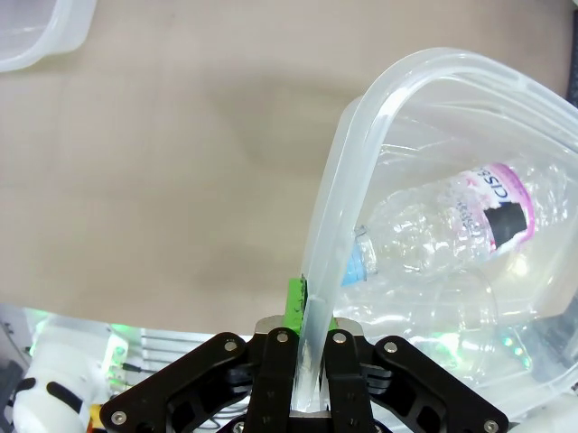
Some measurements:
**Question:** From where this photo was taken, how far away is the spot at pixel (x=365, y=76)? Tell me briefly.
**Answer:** 0.297 metres from the camera.

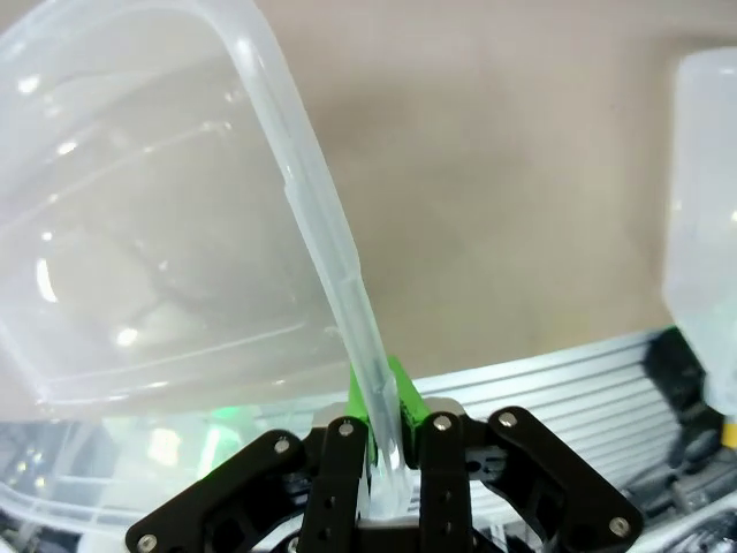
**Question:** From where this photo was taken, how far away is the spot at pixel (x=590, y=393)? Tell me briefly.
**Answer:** 0.471 metres from the camera.

